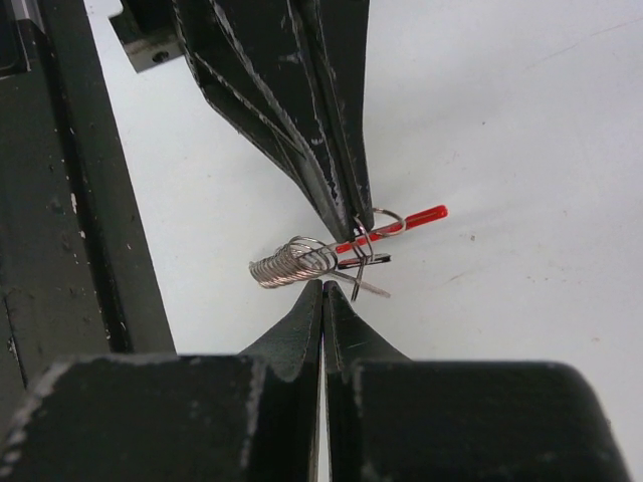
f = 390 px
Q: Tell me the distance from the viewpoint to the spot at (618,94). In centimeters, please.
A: Around 35.1 centimeters
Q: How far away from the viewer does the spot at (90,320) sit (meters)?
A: Around 0.282 meters
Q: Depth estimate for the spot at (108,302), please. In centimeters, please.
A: Around 29.0 centimeters
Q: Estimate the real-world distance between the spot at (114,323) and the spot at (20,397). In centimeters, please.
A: Around 7.4 centimeters
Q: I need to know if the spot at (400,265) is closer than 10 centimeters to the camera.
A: No
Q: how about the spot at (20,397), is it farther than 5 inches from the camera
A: Yes
